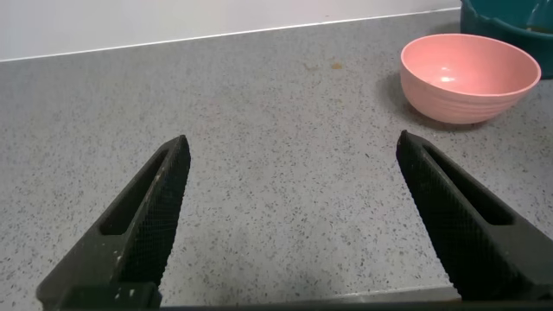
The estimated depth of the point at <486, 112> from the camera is 31.7 centimetres.
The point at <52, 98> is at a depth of 48.1 centimetres.
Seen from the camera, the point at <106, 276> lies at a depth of 6.2 centimetres.
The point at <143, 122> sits 41.1 centimetres from the camera.
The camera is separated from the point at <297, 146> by 35.3 centimetres.
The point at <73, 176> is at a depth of 34.5 centimetres.
